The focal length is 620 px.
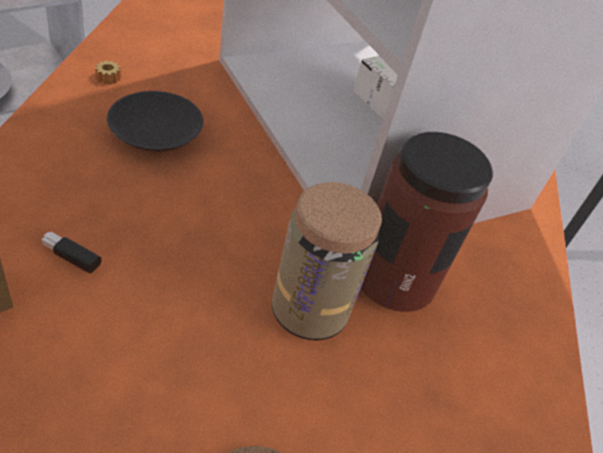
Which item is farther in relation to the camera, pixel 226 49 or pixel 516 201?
pixel 226 49

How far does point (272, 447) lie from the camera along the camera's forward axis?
1.501ft

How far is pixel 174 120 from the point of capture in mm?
699

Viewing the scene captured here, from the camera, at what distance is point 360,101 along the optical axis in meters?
0.777

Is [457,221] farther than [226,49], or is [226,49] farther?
[226,49]

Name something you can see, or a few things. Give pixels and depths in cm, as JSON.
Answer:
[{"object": "bowl", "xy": [154, 120], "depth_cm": 69.4}, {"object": "plug", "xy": [73, 252], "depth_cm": 53.4}, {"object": "jar", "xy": [325, 260], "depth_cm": 45.0}]

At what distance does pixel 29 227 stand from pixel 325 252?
0.956 ft

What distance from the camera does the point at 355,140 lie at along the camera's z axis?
72.0 centimetres

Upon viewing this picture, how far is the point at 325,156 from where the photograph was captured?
2.263 ft

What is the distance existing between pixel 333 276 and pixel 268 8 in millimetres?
445

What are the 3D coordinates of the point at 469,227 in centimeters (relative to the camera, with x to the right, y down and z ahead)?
(13.4, 0.1, 50.2)

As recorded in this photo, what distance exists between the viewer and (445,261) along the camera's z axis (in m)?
0.520

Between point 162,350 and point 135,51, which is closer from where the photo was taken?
point 162,350

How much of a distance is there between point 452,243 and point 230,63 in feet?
1.377

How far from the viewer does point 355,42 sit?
0.878 m

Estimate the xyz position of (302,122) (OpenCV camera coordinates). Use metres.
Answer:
(0.002, -0.122, 0.727)

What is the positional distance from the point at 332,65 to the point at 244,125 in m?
0.178

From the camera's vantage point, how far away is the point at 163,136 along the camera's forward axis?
67.7 cm
